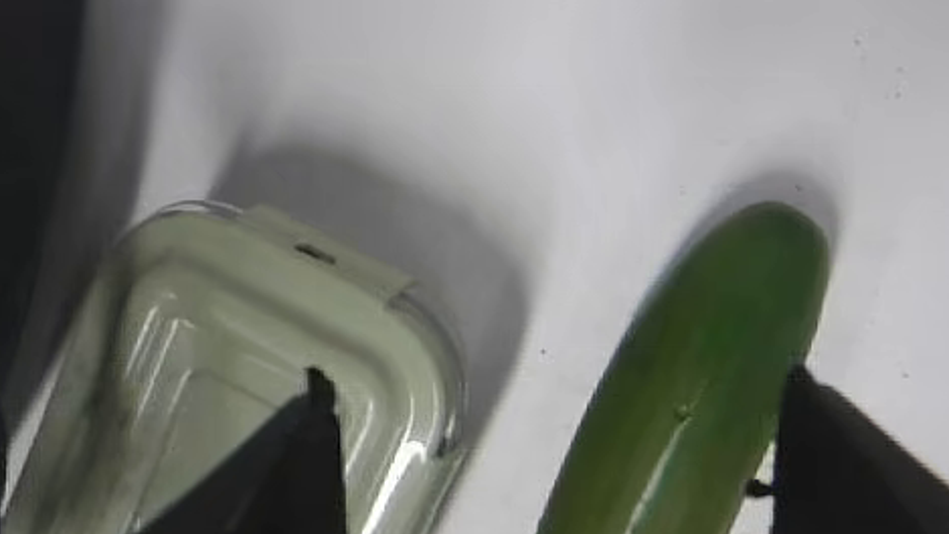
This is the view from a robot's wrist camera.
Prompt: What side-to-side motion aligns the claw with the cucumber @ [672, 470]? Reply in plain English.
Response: 3.1 centimeters right.

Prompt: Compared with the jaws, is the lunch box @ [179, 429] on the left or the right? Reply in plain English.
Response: Left, I think.

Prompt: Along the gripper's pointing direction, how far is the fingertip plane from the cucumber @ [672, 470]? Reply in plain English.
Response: It's 10.5 centimeters.

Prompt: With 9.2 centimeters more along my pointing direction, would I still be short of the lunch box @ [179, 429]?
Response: Yes.

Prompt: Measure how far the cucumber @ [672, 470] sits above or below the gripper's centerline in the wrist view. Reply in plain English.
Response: Looks like 8.2 centimeters down.

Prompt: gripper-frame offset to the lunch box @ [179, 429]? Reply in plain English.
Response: It's 9.6 centimeters left, 7.6 centimeters down and 11.9 centimeters forward in the gripper's frame.

